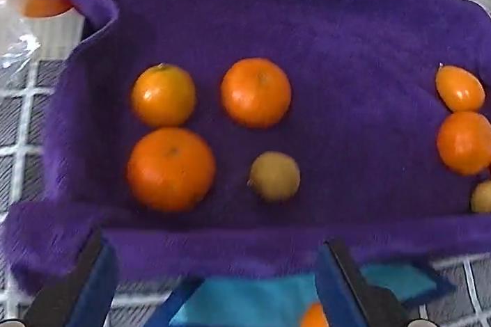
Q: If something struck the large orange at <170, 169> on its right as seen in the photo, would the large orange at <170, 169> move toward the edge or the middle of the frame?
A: the edge
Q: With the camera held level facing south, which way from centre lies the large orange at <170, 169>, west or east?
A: east
